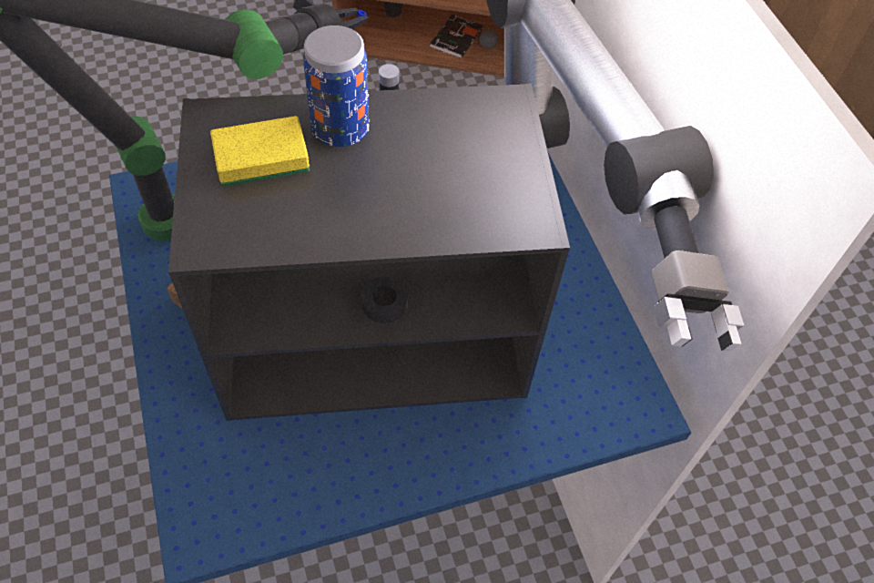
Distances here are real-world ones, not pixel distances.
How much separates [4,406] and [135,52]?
135.7cm

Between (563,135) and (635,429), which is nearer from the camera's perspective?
(635,429)

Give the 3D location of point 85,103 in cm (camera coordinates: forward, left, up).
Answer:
(116.4, 48.0, 25.7)

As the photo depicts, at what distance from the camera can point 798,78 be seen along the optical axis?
0.90 meters

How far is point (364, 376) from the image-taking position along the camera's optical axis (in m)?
1.30

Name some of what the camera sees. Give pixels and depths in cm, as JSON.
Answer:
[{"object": "sponge", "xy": [259, 150], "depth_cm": 100.6}]

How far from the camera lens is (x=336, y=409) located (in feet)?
4.16

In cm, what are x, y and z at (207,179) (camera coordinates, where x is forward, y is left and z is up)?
(101.5, 27.4, 13.3)

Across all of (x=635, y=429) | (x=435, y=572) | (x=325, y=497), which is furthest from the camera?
(x=435, y=572)

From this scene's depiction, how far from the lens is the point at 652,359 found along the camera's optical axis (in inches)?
53.00

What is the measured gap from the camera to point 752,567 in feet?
6.74

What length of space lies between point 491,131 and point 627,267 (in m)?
0.46

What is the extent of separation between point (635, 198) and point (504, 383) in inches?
14.78

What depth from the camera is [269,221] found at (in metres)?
0.98

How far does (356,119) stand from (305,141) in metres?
0.08

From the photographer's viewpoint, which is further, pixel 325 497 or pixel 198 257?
pixel 325 497

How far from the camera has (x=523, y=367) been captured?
1266mm

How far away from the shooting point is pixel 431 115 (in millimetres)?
1089
